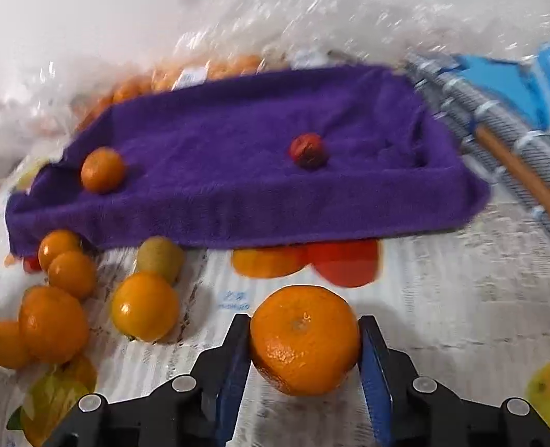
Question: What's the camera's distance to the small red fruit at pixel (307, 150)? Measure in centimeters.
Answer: 21.1cm

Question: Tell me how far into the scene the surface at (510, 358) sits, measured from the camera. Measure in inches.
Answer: 4.1in

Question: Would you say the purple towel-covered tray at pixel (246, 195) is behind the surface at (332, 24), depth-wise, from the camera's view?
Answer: No

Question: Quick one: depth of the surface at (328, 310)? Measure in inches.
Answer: 4.0in

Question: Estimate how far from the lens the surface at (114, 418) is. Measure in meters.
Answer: 0.064m

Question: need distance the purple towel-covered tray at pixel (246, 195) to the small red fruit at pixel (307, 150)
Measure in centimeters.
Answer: 6.7cm

